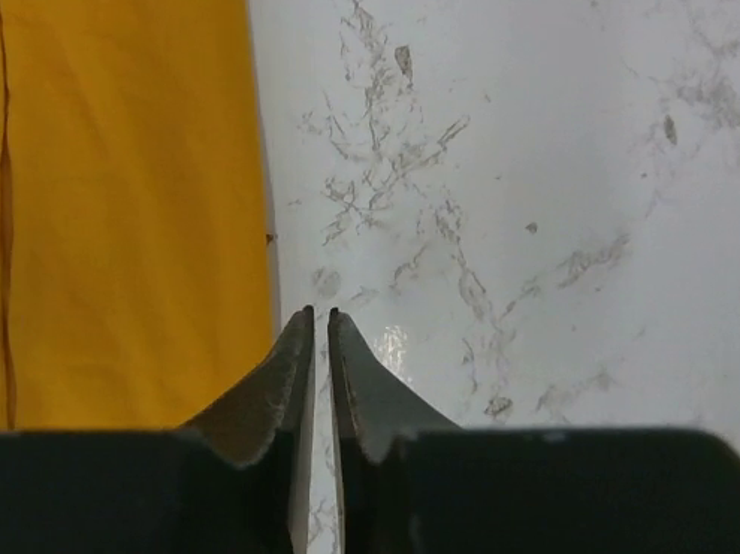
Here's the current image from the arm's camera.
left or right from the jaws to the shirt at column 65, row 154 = left
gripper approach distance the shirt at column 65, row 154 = 11cm
